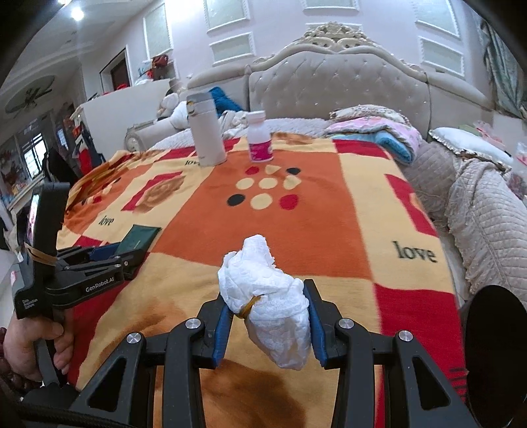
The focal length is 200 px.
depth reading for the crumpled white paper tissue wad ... 0.09 meters
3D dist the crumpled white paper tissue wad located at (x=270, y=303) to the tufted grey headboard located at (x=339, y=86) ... 1.56 meters
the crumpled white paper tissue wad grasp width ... 0.04 meters
